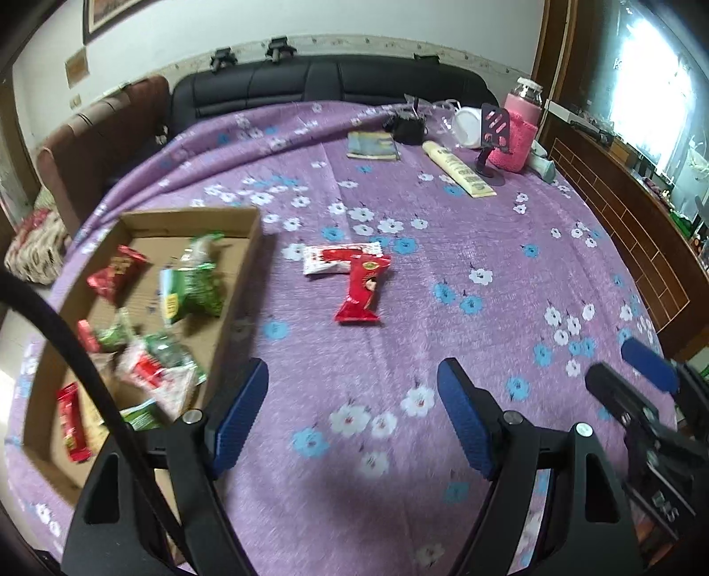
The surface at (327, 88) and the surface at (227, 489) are 146.7 centimetres apart.
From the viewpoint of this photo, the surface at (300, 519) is 12.3 centimetres away.
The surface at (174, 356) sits 16.6 centimetres from the camera.
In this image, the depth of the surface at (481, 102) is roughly 110.3 centimetres.
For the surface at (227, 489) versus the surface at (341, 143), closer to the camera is the surface at (227, 489).
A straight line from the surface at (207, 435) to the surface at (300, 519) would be 11.6 centimetres long.
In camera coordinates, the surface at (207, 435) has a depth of 6.4 centimetres.
